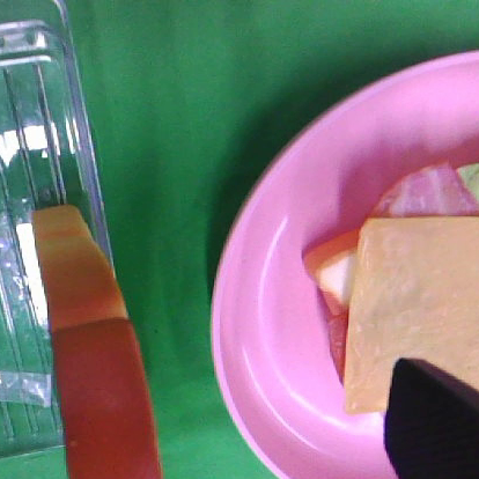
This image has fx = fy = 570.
the cheese depth estimate = 226 mm
lateral gap to the cheese = Right: 111 mm
